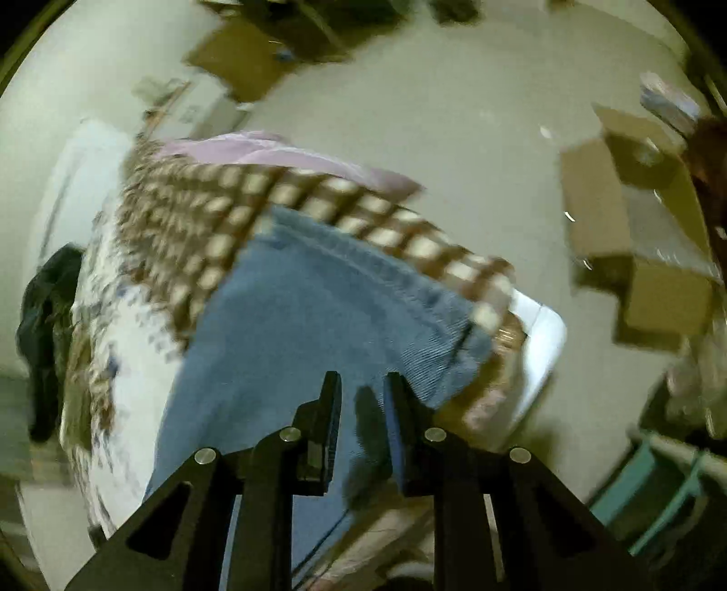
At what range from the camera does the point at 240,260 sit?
0.19 metres

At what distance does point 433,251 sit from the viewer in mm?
167

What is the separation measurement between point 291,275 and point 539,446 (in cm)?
63.5

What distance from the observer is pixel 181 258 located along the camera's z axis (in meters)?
0.22

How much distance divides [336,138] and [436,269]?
1053 millimetres

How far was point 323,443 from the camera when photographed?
0.07 m

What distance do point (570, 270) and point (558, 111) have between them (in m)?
0.61

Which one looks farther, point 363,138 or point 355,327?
point 363,138

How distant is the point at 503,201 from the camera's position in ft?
2.11

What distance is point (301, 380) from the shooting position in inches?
5.48

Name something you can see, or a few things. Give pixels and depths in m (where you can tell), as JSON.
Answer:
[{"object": "brown checked blanket", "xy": [282, 200], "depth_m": 0.188}, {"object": "pink cloth", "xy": [272, 150], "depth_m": 0.257}, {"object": "dark garment", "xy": [46, 309]}]

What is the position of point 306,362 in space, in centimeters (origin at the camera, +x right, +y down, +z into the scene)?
(-2.8, 2.9, 14.2)

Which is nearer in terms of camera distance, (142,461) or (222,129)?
(142,461)

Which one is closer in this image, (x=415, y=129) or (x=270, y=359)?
(x=270, y=359)

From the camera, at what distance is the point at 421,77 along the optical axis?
0.87 meters

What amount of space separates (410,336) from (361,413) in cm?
4.4

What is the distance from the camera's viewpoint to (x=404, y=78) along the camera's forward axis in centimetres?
90.4

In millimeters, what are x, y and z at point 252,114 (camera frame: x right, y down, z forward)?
(-681, -1225, 1369)
